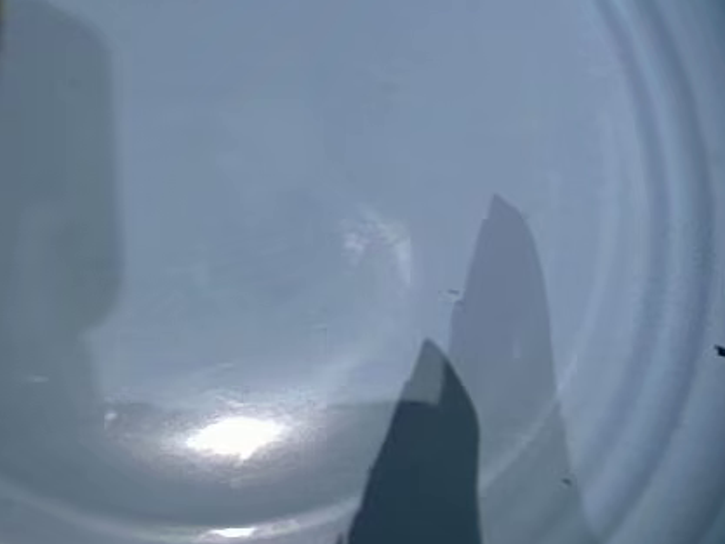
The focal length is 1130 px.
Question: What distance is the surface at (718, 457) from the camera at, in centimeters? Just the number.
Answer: 16.9

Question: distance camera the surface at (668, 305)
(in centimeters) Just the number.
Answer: 18.1

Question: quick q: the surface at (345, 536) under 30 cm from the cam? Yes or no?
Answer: yes

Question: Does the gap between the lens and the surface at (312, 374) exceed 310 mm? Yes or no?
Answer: no

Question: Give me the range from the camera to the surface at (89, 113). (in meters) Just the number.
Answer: 0.160

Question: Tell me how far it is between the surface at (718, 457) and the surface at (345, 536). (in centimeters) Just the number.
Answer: 5.6

